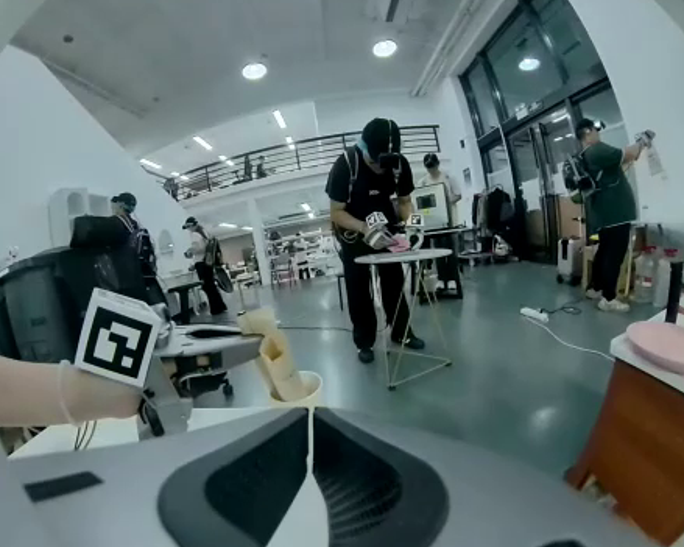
range to pixel (x=348, y=259) ... 5.0 feet
pixel (x=242, y=215) distance to camera ... 18.9 feet
estimated depth of pixel (x=326, y=365) ... 4.8 feet
